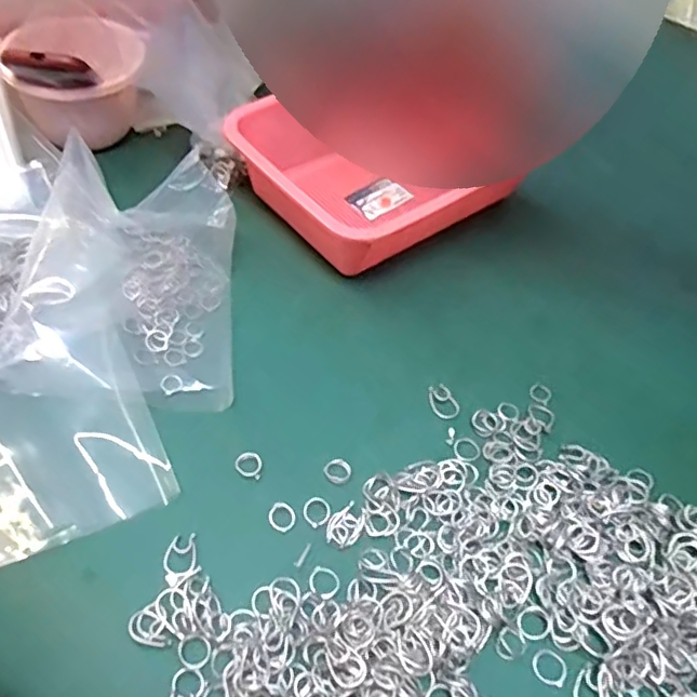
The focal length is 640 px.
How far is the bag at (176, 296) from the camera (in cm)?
57.1
